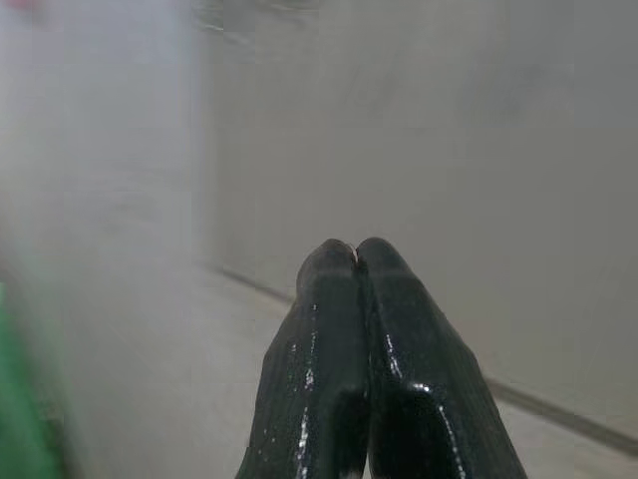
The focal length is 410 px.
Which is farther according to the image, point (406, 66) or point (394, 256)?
point (406, 66)

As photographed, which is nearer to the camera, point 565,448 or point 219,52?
point 565,448

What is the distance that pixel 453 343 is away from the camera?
0.213 ft

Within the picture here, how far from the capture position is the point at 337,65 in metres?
0.220

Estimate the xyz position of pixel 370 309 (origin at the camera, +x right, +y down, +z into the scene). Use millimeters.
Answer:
(9, 13, 70)

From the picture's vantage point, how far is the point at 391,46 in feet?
0.641

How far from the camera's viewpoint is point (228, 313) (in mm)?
360

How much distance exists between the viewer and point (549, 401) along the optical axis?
18.0 centimetres

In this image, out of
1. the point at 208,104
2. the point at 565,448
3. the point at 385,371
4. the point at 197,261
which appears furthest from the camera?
the point at 197,261

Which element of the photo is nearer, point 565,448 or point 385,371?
point 385,371

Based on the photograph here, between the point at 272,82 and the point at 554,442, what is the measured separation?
9.70 inches

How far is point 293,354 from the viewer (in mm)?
62

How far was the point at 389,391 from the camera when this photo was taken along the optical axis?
2.37 inches

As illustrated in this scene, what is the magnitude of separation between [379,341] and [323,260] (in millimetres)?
23

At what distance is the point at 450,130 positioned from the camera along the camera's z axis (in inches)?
7.18

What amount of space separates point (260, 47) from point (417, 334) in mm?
245

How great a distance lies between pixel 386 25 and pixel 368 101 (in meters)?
0.036

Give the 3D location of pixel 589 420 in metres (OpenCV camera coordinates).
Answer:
(0.114, 0.077, 0.170)

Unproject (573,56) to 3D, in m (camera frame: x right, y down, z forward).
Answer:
(0.091, -0.065, 0.145)

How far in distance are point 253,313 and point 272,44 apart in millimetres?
200

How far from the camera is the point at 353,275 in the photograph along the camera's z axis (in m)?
0.077

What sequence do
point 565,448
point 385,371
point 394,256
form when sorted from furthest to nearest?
point 565,448, point 394,256, point 385,371

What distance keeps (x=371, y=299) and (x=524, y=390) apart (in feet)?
0.511
